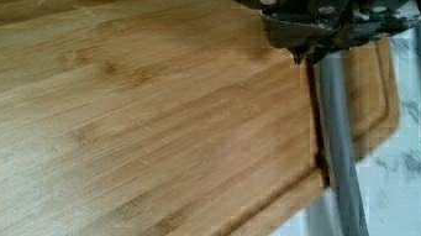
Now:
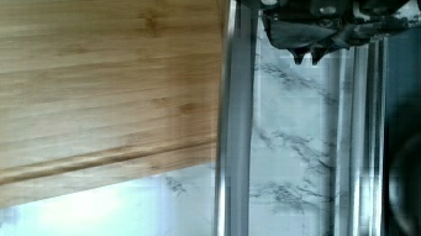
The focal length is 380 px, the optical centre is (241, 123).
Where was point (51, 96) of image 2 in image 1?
[255, 112]
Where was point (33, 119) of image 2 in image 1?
[245, 142]
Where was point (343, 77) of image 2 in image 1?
out of view
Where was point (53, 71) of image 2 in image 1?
[252, 80]
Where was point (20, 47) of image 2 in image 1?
[218, 58]
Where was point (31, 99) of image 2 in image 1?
[239, 119]
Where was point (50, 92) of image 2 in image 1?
[253, 106]
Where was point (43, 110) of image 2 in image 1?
[252, 129]
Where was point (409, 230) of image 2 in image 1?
out of view
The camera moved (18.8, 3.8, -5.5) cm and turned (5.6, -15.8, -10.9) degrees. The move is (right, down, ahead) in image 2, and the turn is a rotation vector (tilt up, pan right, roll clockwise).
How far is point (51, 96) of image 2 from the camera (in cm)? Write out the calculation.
Match in image 1: (255, 112)
Lens distortion: small
Corrected for the turn = (255, 112) rotated by (-5.6, 15.8, 10.9) degrees = (362, 163)
Disparity in x = 362 − 51 = 311 px
Pixels from centre = 362 − 241 = 121 px
Depth = (focal length × move right − pixels from centre × move ahead) ÷ disparity = (380 × 18.8 − 121 × (-5.5)) ÷ 311 = (7144 − (-665.5)) ÷ 311 = 7809.5 ÷ 311 = 25.1 cm
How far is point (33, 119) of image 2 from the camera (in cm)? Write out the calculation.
Match in image 1: (245, 142)
Lens distortion: small
Corrected for the turn = (245, 142) rotated by (-5.6, 15.8, 10.9) degrees = (345, 192)
Disparity in x = 345 − 33 = 312 px
Pixels from centre = 345 − 241 = 104 px
Depth = (focal length × move right − pixels from centre × move ahead) ÷ disparity = (380 × 18.8 − 104 × (-5.5)) ÷ 312 = (7144 − (-572)) ÷ 312 = 7716 ÷ 312 = 24.7 cm
